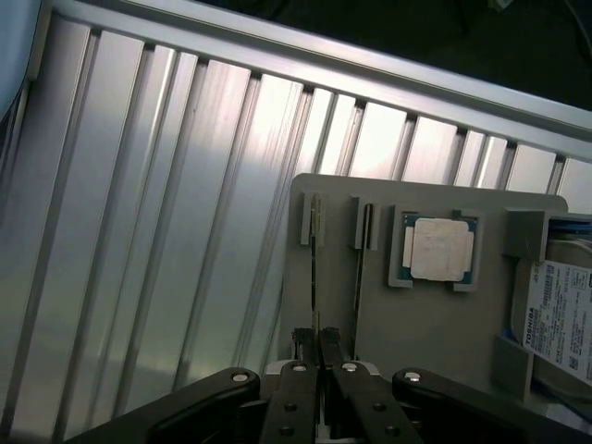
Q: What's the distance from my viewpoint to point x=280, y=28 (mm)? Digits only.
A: 266
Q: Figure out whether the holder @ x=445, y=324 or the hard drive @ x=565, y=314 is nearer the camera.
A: hard drive
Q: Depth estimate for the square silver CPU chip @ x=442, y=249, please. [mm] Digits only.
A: 255
